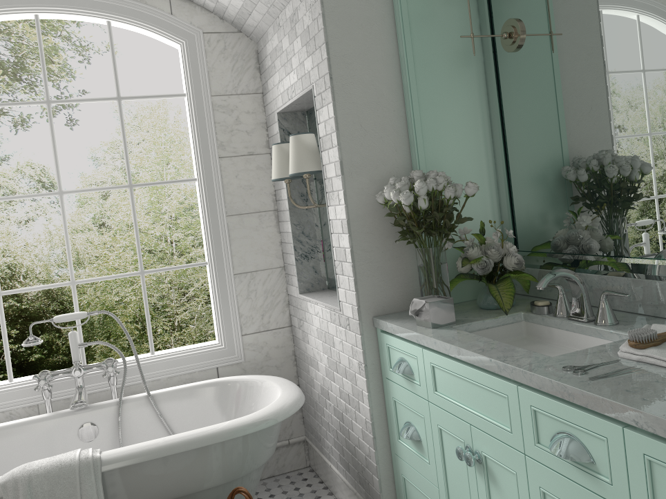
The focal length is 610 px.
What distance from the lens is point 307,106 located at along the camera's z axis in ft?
11.5

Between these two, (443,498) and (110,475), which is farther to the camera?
(110,475)

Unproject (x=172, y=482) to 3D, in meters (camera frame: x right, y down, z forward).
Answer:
(-0.70, 1.02, 2.73)

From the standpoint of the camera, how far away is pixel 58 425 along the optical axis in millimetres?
3254

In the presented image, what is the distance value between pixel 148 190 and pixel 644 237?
7.35 m

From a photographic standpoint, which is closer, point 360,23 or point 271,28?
point 360,23

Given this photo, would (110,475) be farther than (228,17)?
No

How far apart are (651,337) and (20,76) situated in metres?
8.32

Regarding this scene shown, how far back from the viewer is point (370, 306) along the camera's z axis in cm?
283

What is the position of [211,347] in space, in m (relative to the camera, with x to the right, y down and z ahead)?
(-0.74, 0.60, 3.79)

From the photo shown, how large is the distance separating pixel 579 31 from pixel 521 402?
1451mm

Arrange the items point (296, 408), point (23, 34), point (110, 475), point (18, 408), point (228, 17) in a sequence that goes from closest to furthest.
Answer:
point (110, 475), point (296, 408), point (18, 408), point (228, 17), point (23, 34)

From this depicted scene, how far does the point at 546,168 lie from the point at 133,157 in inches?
273

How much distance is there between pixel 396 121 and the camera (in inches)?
112

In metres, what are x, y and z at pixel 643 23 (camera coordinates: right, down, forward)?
(1.07, -0.78, 2.06)

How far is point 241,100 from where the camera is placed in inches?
150

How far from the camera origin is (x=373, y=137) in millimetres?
2801

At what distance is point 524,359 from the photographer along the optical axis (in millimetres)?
1892

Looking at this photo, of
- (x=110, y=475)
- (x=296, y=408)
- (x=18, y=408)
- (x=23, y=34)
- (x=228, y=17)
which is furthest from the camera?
(x=23, y=34)

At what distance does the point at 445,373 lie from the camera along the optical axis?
2.27m

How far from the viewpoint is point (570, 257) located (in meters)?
2.57

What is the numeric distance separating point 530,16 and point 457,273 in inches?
47.0

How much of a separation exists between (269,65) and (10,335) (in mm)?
6211
